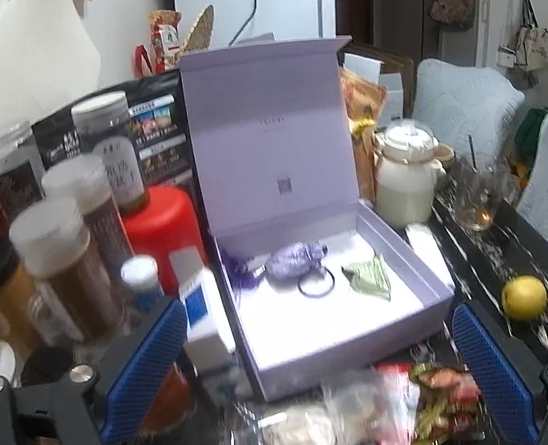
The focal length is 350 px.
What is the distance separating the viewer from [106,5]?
0.606 meters

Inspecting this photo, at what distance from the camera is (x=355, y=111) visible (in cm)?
49.2

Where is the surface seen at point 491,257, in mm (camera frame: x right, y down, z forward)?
(323, 57, 449)

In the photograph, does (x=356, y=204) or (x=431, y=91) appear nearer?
(x=356, y=204)

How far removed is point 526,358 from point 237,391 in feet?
0.956

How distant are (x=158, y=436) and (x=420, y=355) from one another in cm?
29.1

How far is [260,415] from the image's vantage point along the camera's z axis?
30.9 cm

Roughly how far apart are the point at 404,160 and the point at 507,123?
0.328 m

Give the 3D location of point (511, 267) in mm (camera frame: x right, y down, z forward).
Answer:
(344, 72, 424)

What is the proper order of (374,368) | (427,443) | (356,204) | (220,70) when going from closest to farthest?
1. (427,443)
2. (374,368)
3. (220,70)
4. (356,204)

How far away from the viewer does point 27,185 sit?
0.265 m

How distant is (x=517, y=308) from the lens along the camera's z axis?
32.8 centimetres

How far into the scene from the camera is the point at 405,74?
1.065m

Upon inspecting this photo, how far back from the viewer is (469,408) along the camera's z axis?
23.2 cm

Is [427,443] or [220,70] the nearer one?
[427,443]

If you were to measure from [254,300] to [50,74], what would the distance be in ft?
1.409

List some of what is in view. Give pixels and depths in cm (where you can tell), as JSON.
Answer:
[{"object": "purple pouch", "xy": [293, 259], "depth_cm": 44.5}, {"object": "dark hair ring", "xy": [317, 288]}, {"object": "open lilac box", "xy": [424, 318], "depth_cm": 33.7}, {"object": "cream teapot", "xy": [404, 176], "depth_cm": 47.3}, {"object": "lemon", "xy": [523, 298], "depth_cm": 32.4}, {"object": "green folded sachet", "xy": [370, 276], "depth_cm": 42.4}]

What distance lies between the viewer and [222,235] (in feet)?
1.533
